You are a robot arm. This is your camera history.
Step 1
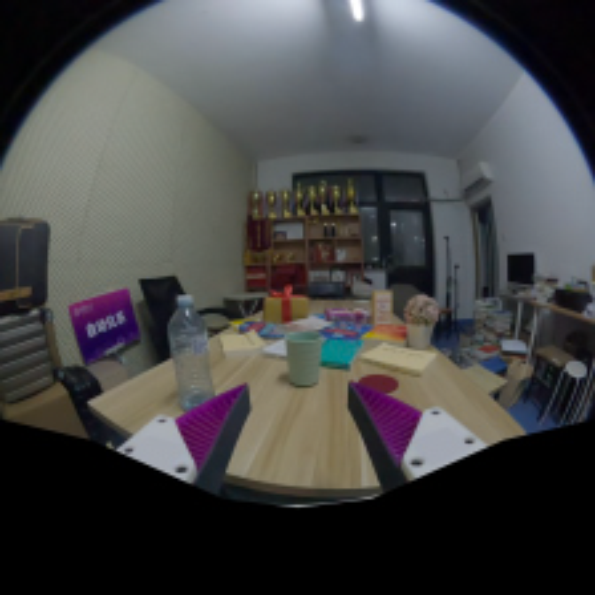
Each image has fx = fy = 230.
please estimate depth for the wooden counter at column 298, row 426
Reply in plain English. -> I'd say 0.34 m.
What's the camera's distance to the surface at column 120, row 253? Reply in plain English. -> Maybe 1.41 m.
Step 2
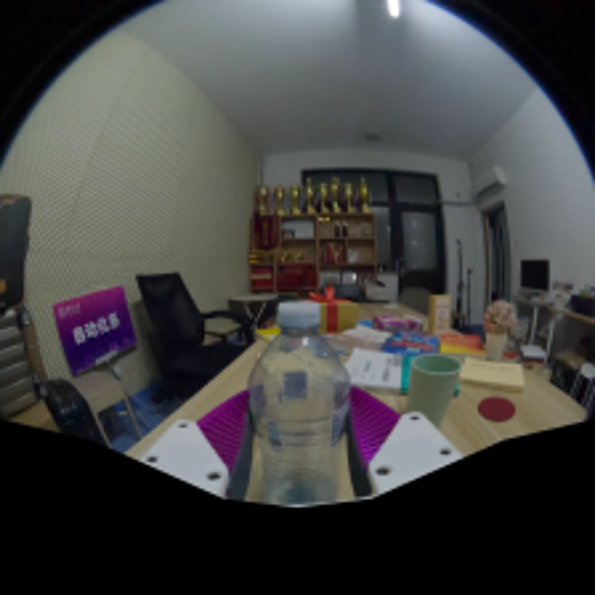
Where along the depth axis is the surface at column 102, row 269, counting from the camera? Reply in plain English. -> Its depth is about 1.06 m.
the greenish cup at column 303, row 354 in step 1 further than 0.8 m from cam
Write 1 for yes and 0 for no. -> 0
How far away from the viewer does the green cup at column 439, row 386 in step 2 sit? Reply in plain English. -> 0.25 m.
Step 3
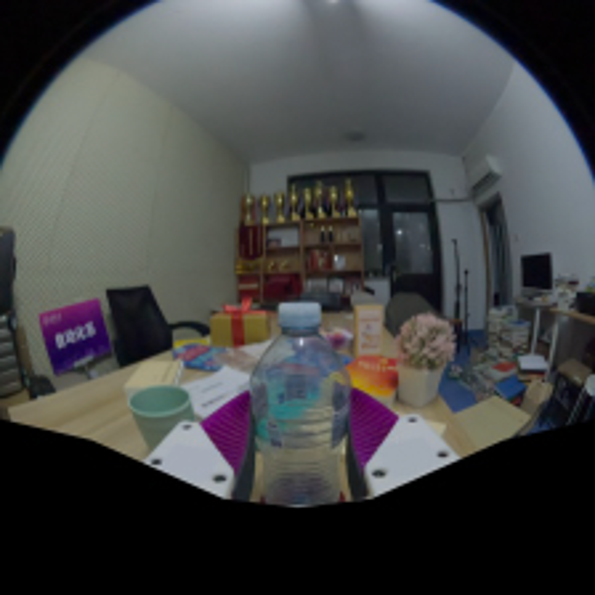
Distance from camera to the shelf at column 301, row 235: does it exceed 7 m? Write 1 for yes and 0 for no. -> 0
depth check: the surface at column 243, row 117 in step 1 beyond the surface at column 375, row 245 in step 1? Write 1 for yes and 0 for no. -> 0
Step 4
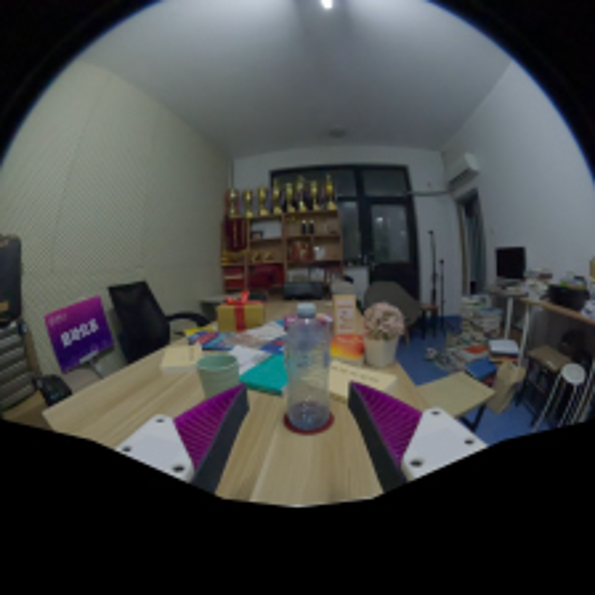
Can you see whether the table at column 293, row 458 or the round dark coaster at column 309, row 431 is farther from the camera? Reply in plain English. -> The round dark coaster, it's more distant.
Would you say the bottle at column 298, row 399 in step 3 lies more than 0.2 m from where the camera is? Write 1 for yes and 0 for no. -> 0
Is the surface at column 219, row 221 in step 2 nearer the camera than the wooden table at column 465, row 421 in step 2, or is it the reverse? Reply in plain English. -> Going with the wooden table at column 465, row 421 in step 2.
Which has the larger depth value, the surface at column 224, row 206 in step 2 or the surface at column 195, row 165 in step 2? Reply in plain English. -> The surface at column 224, row 206 in step 2 is the more distant one.
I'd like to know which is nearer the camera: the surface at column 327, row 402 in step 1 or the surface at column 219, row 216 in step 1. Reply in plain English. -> The surface at column 327, row 402 in step 1 is in front.
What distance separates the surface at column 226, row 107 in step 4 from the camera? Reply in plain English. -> Roughly 2.07 m from the viewpoint.
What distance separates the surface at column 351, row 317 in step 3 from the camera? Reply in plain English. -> Depth: 1.41 m.
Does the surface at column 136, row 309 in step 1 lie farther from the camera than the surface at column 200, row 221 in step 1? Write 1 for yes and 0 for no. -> 0
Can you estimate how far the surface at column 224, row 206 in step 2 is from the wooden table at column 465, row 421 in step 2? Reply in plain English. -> Straight line: 2.96 m.
